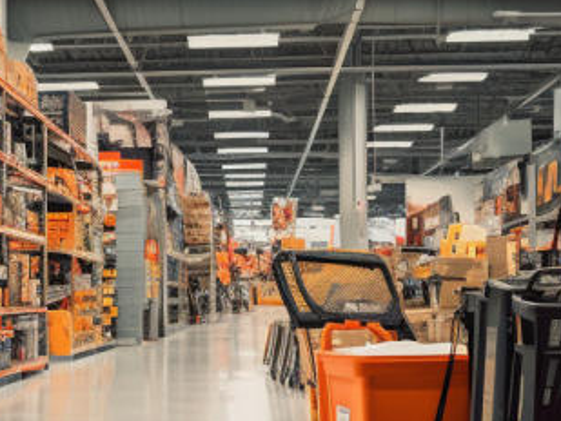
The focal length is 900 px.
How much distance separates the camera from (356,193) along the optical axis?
70.2 ft

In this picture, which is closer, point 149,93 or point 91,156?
point 91,156

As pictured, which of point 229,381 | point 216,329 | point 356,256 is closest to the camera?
point 356,256

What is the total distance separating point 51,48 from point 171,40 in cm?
263

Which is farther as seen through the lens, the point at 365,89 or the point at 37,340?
the point at 365,89

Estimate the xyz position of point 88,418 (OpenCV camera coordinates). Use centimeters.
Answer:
(-122, 133, 555)

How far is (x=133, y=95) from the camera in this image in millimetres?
23078

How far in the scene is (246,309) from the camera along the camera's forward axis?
34905mm

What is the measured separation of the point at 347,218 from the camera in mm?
20846

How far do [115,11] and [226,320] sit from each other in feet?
37.1

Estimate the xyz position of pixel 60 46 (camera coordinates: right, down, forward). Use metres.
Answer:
(-4.54, -3.41, 18.26)

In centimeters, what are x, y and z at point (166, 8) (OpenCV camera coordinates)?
(-199, -344, 1547)

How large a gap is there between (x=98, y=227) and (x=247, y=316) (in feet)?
50.8

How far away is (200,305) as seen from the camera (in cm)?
2629

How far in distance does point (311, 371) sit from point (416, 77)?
19.2 m

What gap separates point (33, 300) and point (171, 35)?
8837 millimetres

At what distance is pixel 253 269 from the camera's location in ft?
122

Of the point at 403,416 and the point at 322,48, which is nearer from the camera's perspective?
the point at 403,416

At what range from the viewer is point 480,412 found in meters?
2.67

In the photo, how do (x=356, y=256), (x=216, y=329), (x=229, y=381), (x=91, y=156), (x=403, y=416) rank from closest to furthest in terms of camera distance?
1. (x=403, y=416)
2. (x=356, y=256)
3. (x=229, y=381)
4. (x=91, y=156)
5. (x=216, y=329)

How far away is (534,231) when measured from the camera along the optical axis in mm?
12441

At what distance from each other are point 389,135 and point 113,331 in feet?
60.8

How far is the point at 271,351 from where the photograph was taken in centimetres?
922
